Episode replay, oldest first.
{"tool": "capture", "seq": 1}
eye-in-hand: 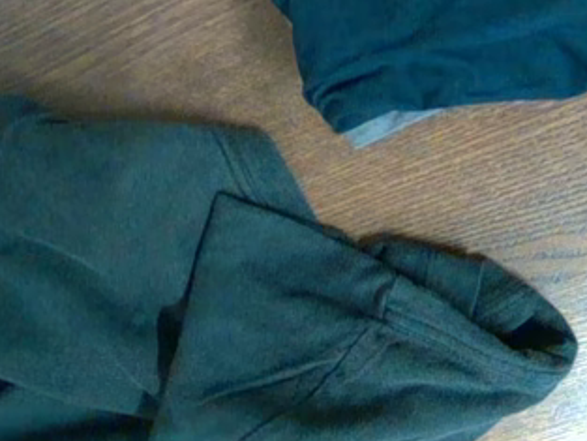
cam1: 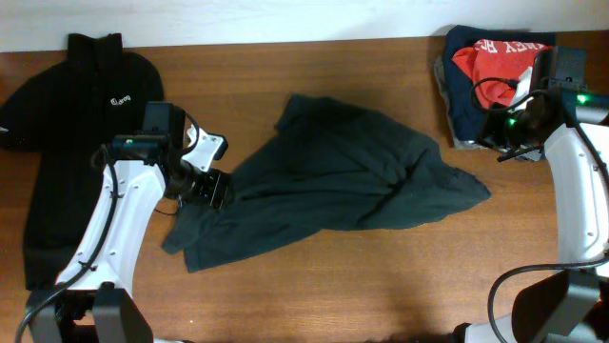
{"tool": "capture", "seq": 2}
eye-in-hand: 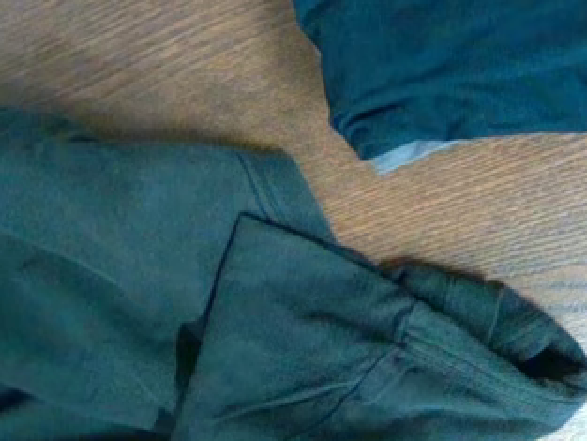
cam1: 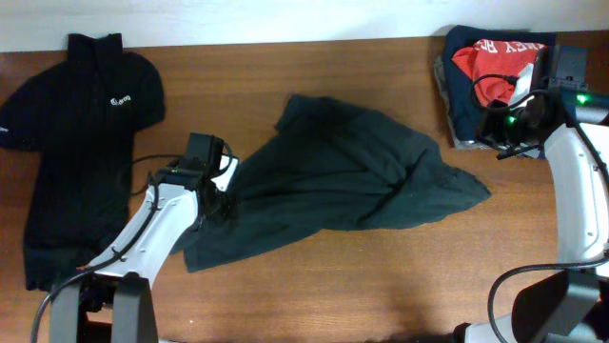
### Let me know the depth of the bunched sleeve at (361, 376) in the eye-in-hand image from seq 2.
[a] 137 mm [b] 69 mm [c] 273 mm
c

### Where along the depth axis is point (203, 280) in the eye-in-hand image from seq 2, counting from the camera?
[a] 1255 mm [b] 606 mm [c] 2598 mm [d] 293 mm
d

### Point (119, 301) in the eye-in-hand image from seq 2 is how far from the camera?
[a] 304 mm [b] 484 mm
a

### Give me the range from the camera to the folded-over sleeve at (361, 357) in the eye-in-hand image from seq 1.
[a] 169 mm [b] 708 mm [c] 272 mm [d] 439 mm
c

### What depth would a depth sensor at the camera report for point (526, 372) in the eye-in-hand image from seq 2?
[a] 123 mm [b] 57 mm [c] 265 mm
c

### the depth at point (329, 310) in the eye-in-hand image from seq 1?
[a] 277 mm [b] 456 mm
a

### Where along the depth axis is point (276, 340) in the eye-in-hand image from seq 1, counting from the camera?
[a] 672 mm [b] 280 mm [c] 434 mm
b

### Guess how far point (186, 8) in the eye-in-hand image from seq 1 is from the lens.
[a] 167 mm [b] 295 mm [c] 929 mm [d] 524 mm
b

